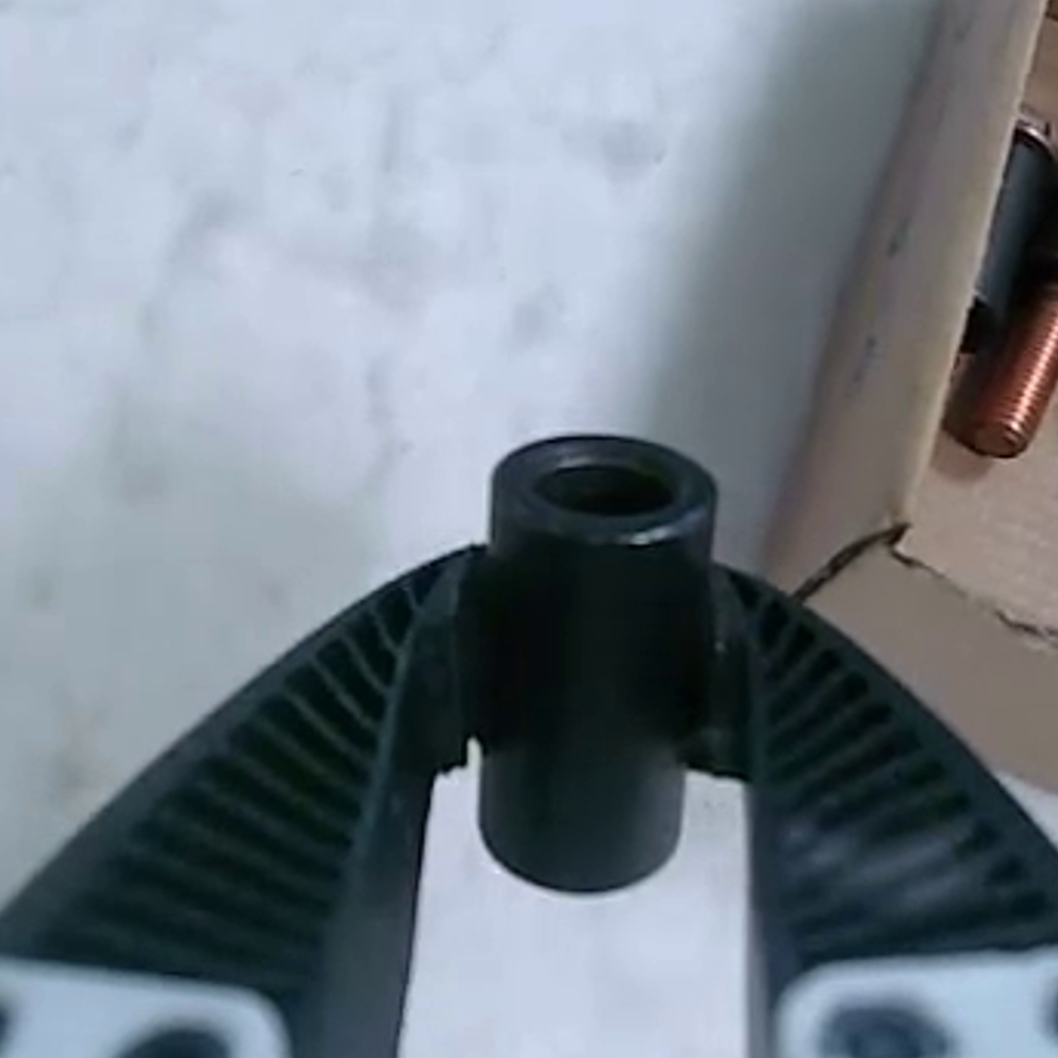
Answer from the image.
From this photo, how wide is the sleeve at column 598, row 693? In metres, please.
My estimate is 0.022m.

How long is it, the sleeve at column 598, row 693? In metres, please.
I make the sleeve at column 598, row 693 about 0.042m.

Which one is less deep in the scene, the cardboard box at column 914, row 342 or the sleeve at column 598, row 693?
The sleeve, by the look of it.

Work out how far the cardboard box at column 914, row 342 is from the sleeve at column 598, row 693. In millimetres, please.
About 72mm.

